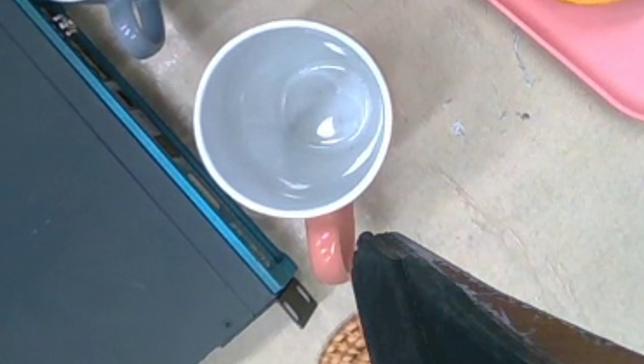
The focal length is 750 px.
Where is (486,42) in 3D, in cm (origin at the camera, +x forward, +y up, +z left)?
(38.9, 7.0, -8.0)

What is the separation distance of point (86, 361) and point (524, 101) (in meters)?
0.27

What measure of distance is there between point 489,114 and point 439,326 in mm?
296

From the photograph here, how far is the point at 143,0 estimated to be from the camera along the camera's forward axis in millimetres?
363

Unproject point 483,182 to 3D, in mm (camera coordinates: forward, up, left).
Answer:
(400, 1, -79)

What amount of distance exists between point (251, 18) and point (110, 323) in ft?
0.60

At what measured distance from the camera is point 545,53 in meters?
0.39

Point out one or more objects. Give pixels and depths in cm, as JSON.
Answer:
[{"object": "table", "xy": [552, 223], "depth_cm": 39.7}, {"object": "orange mug", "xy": [296, 117], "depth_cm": 35.3}]

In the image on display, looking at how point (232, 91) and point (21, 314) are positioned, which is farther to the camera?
point (21, 314)

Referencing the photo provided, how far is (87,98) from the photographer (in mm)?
383

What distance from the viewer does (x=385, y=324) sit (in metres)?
0.14

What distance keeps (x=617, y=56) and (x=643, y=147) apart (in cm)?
4.5

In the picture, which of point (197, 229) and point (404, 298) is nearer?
point (404, 298)

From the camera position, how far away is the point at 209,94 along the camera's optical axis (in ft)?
1.02

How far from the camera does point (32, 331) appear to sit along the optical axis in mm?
408

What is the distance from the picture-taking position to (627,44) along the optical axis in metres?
0.38

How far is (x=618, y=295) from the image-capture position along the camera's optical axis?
0.40 meters

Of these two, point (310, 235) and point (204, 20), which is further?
point (204, 20)
